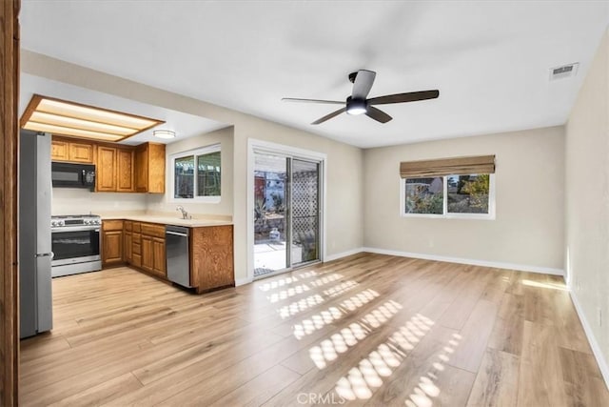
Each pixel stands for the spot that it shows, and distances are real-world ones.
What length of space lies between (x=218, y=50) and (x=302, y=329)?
252cm

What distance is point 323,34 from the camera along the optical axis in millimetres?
2193

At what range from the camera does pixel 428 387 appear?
6.18ft

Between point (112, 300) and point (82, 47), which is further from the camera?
point (112, 300)

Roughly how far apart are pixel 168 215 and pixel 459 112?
5037 millimetres

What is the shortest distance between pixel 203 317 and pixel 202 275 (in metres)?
0.84

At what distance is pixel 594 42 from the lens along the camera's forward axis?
7.43 feet

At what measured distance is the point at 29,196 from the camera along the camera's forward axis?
8.39ft

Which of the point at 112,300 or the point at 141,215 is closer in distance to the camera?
the point at 112,300

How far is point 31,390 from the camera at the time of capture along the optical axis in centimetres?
184

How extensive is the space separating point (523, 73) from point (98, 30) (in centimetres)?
366

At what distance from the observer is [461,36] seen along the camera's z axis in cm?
221

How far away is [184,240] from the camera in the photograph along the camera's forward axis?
3.76 metres

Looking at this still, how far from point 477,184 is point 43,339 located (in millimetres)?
6266

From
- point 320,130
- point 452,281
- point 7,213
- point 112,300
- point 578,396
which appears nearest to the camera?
point 7,213

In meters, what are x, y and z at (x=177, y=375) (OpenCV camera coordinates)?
(-0.86, 1.16, 2.00)

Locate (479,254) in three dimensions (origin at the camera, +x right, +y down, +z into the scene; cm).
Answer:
(315, 91, 533)

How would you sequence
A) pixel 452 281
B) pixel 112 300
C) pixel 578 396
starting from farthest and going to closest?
pixel 452 281 → pixel 112 300 → pixel 578 396

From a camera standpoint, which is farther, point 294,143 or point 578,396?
point 294,143

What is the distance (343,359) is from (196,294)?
223 centimetres

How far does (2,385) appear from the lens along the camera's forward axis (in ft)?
2.42

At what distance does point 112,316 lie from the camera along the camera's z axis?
299 cm

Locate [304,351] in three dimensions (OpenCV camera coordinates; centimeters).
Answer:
(0, 116, 232)
